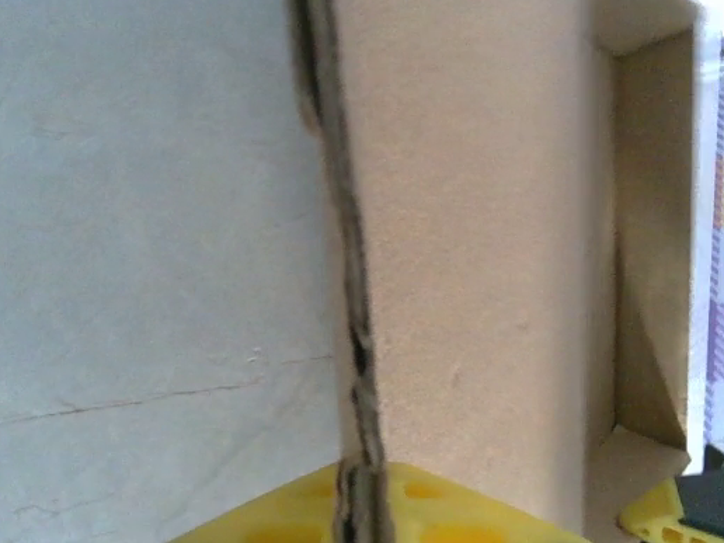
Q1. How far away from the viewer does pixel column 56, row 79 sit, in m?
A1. Approximately 0.160 m.

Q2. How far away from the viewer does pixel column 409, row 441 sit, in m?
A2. Approximately 0.226 m.

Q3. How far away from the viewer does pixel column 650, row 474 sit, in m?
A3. Approximately 0.336 m.

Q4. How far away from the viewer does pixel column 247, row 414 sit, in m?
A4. Approximately 0.196 m.

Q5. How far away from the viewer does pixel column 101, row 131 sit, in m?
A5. Approximately 0.167 m.

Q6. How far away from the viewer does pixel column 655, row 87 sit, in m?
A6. Approximately 0.338 m.

